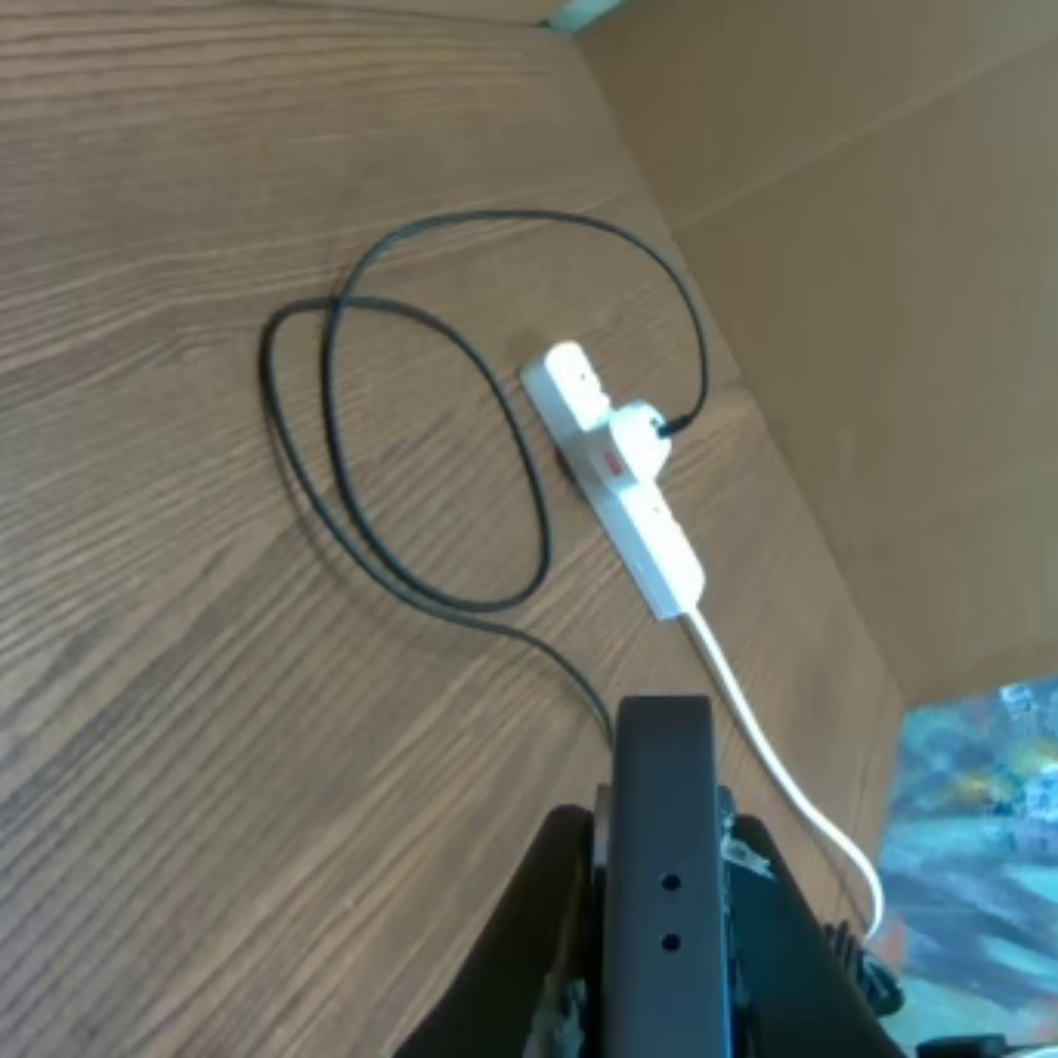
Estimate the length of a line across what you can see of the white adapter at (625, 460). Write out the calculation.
Real size ≈ 20.6 cm
Opposite edges: (560, 344), (701, 595)
Size in pixels = √((701 − 560)² + (595 − 344)²) = 288 px
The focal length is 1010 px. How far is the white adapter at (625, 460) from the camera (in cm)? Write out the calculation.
Distance = focal length × real size / size in pixels = 1010 × 20.6 / 288 = 72.2 cm
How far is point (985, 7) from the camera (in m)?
0.86
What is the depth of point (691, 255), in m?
1.03
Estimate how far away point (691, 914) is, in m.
0.08
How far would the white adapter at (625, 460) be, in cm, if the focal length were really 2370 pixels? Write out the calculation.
Distance = focal length × real size / size in pixels = 2370 × 20.6 / 288 = 169.5 cm
